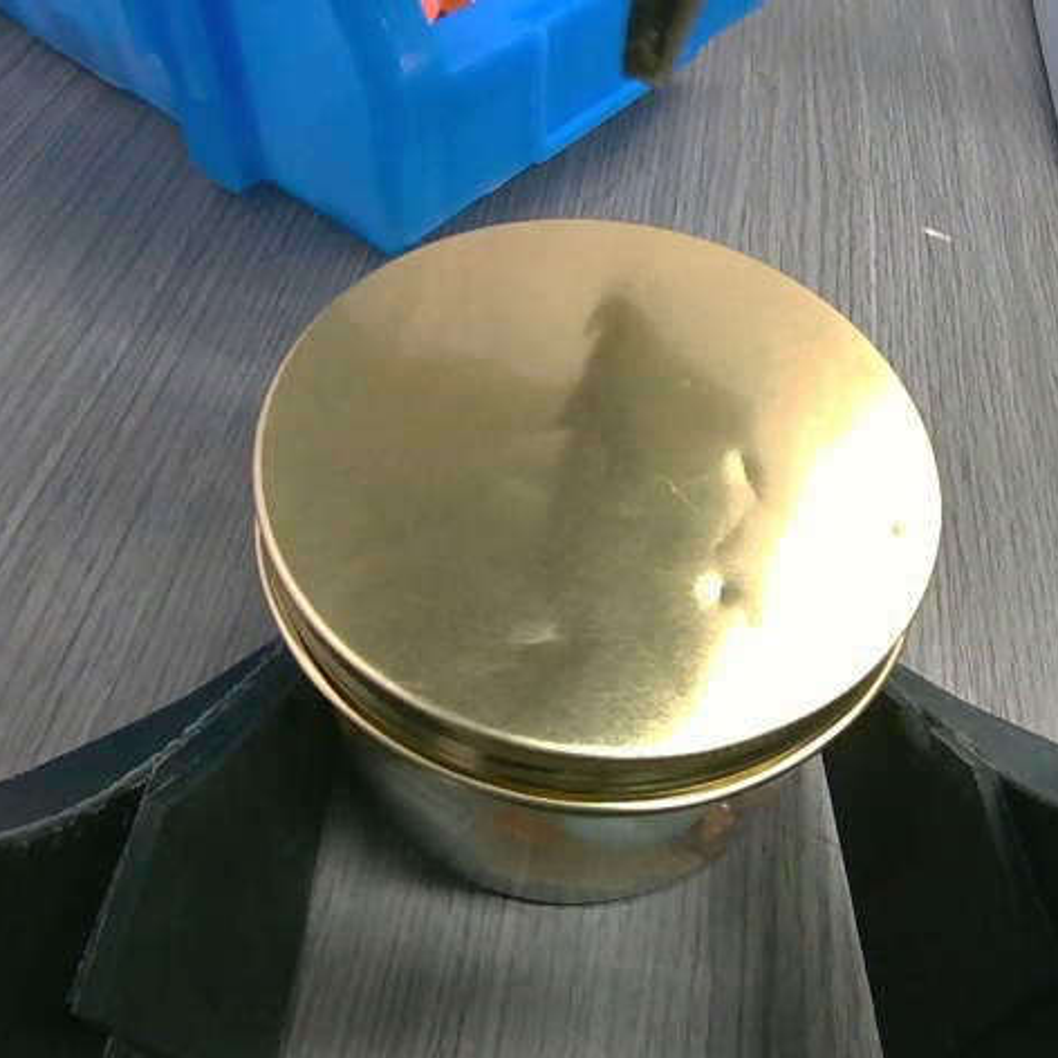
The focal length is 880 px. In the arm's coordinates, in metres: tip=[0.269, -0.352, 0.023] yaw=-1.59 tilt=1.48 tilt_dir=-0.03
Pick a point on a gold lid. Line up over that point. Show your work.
Gold lid: pixel (597, 494)
Spot straight below the gripper: (583, 650)
Error right in the image ≈ -0.003 m
Error up in the image ≈ -0.009 m (measured in the arm's xy plane; from this camera angle, the point appears above the landing spot)
Image right, in the arm's axes = (cos(yaw), sin(yaw)) = (cos(-1.59), sin(-1.59)) = (-0.019, -1.000)
Image up, in the arm's axes = (-sin(yaw), cos(yaw)) = (1.000, -0.019)
Move = error right × image right + error up × image up = -0.003 × (-0.019, -1.000) + (-0.009) × (1.000, -0.019) = (-0.009, 0.003) m
Target = tip + move = (0.269, -0.352) + (-0.009, 0.003) = (0.260, -0.349) m
Distance to move = √((-0.009)² + 0.003²) = 0.009 m
Already lined up (within 0.02 m)? 0.009 < 0.02, so yes
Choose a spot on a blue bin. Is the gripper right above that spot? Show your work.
Blue bin: pixel (388, 117)
Spot straight below the gripper: (583, 650)
Error right in the image ≈ -0.040 m
Error up in the image ≈ 0.086 m
Image right, in the arm's axes = (cos(yaw), sin(yaw)) = (cos(-1.59), sin(-1.59)) = (-0.019, -1.000)
Image up, in the arm's axes = (-sin(yaw), cos(yaw)) = (1.000, -0.019)
Move = error right × image right + error up × image up = -0.040 × (-0.019, -1.000) + 0.086 × (1.000, -0.019) = (0.087, 0.038) m
Target = tip + move = (0.269, -0.352) + (0.087, 0.038) = (0.356, -0.314) m
Distance to move = √(0.087² + 0.038²) = 0.095 m
Lined up (within 0.02 m)? 0.095 ≥ 0.02, so no
